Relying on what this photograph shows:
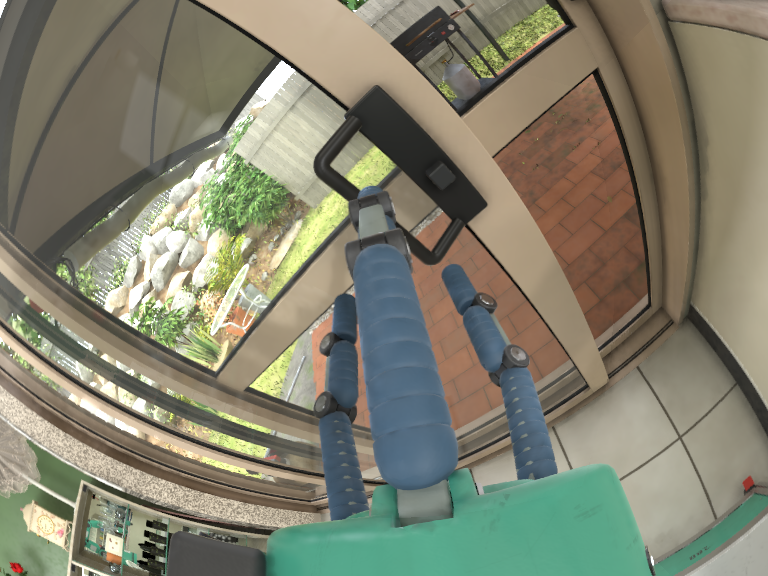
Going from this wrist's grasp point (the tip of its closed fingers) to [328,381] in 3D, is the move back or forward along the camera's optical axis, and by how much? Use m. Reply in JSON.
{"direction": "back", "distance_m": 0.032}

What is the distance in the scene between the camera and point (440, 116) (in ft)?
0.74

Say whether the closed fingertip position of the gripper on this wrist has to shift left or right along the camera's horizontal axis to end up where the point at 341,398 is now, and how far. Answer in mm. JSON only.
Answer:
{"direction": "left", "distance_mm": 26}

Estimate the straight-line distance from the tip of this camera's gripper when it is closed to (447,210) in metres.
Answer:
0.13

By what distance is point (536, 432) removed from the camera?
93 millimetres

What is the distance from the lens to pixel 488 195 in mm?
283

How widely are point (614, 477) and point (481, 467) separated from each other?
1.09 m

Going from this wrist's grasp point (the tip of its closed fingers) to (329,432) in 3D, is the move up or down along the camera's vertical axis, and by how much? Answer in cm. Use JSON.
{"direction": "down", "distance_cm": 7.6}

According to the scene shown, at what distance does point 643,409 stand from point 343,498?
3.204ft

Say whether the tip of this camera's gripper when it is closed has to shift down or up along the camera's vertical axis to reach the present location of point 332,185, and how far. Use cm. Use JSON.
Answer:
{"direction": "up", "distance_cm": 6.9}

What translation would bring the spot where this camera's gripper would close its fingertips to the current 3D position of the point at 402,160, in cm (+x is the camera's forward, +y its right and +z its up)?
(6.1, 1.1, 10.0)

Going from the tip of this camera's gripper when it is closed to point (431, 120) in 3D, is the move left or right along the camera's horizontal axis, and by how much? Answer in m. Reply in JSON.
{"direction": "right", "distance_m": 0.037}

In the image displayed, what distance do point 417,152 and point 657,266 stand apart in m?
0.75

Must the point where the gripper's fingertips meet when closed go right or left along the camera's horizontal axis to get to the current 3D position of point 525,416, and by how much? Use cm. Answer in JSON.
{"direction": "right", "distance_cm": 5.1}

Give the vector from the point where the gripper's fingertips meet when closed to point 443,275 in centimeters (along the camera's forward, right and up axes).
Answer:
(1.4, 3.4, -0.2)

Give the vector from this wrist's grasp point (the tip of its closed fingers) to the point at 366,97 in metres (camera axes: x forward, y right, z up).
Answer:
(0.023, -0.019, 0.141)

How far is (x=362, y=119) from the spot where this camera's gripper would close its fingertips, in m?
0.13

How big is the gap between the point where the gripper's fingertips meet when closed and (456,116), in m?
0.17

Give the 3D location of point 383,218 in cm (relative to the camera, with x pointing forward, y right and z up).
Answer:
(10.2, 0.0, 2.5)

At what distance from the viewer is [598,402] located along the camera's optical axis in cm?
71.0
